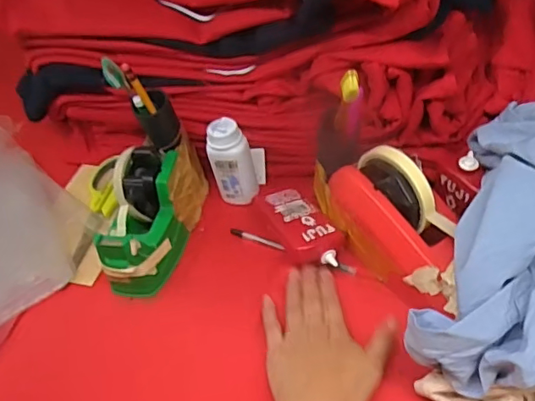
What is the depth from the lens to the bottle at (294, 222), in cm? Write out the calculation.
Opposite edges: (258, 195), (322, 259)
Physical size across the line of sight ≈ 9.3 cm
Size in the image = √((322 − 258)² + (259 − 195)²) = 91 px
Focal length ≈ 520 px
Depth = focal length × physical size ÷ size in the image = 520 × 9.3 ÷ 91 = 53.1 cm
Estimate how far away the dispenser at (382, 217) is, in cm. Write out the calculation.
Opposite edges: (366, 151), (441, 270)
Physical size across the line of sight ≈ 13.1 cm
Size in the image = √((441 − 366)² + (270 − 151)²) = 141 px
Depth = focal length × physical size ÷ size in the image = 520 × 13.1 ÷ 141 = 48.3 cm
